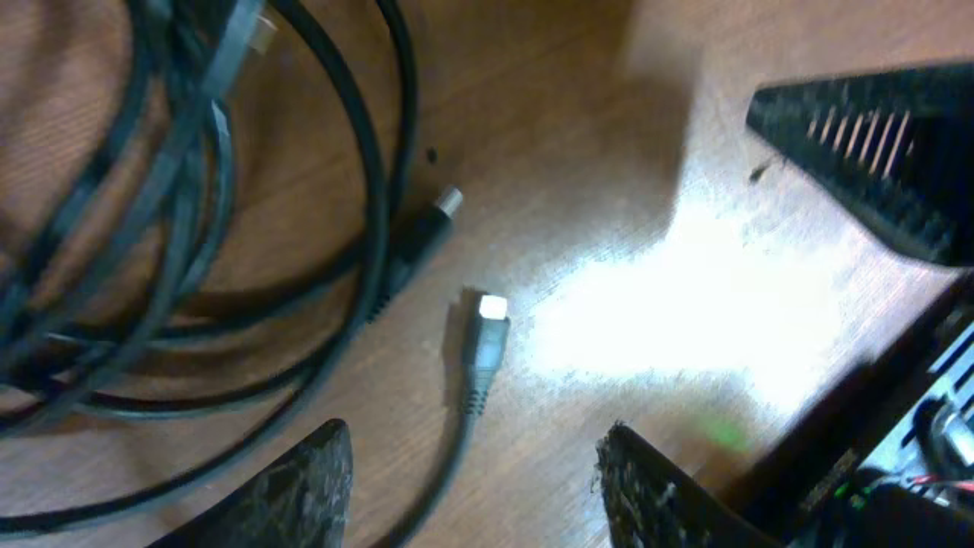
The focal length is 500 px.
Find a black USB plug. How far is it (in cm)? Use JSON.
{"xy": [420, 236], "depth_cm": 17.3}
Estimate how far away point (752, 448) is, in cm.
26.3
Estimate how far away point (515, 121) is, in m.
0.188
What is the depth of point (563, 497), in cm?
21.6
